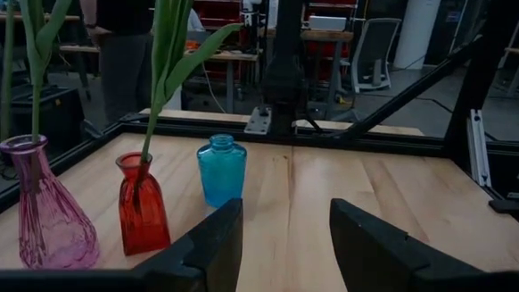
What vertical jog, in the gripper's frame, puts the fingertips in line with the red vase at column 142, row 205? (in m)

0.096 m down

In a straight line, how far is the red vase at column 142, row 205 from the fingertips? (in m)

0.254 m

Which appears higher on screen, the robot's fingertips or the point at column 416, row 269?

the robot's fingertips

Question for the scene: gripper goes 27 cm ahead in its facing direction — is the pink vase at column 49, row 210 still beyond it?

no

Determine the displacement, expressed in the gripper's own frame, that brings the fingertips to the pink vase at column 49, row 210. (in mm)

220 mm to the left, then 83 mm down, then 149 mm forward

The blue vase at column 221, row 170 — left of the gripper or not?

yes

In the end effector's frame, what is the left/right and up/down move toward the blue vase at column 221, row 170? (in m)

0.069 m to the left, then 0.087 m down

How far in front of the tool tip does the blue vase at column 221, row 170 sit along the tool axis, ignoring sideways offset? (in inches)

10.6 in

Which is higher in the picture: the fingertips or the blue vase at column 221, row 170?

the blue vase at column 221, row 170

